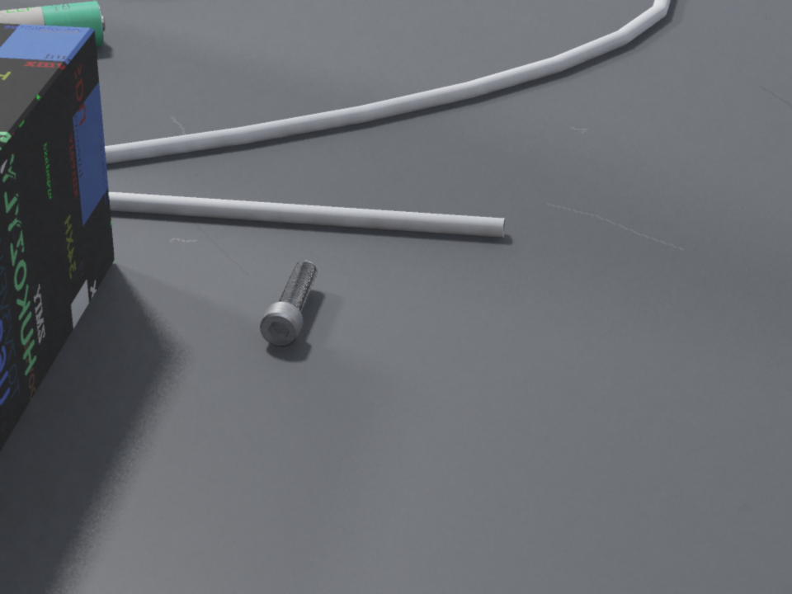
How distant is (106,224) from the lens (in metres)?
0.485

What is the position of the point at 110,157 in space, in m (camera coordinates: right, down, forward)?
(-0.080, -0.039, 0.543)

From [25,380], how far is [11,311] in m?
0.020

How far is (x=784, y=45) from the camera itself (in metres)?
0.620

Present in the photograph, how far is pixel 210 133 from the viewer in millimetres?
552

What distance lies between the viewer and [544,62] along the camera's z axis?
1.957 ft

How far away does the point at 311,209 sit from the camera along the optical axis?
0.510 metres

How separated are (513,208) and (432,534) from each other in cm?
14.9

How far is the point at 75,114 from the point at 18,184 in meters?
0.041

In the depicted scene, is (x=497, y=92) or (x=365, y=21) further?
(x=365, y=21)

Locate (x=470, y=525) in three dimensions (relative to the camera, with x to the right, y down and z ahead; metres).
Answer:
(0.015, 0.046, 0.395)

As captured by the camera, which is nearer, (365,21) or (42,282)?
(42,282)

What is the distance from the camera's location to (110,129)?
1.859ft

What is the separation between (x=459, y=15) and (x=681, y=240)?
0.171 meters

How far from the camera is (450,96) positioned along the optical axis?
0.579m

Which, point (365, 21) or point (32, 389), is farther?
point (365, 21)

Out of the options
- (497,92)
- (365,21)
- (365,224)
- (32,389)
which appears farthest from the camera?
(365,21)

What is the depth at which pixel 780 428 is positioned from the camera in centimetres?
42.6

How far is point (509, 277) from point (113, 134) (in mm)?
141

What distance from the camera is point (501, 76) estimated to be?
588mm

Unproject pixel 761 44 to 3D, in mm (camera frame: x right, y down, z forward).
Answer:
(117, -81, 622)

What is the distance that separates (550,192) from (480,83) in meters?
0.068

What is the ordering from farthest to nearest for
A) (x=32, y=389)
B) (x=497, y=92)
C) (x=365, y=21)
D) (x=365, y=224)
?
1. (x=365, y=21)
2. (x=497, y=92)
3. (x=365, y=224)
4. (x=32, y=389)
